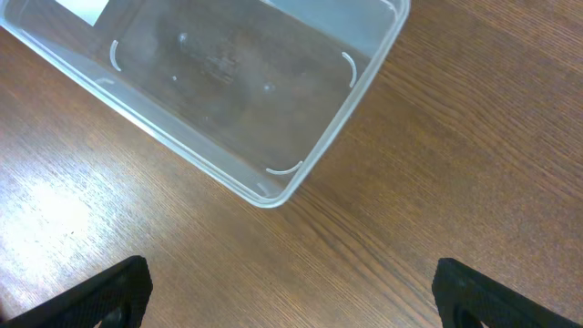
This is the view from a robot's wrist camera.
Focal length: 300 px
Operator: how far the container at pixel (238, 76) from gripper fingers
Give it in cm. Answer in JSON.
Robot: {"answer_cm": 27.4}
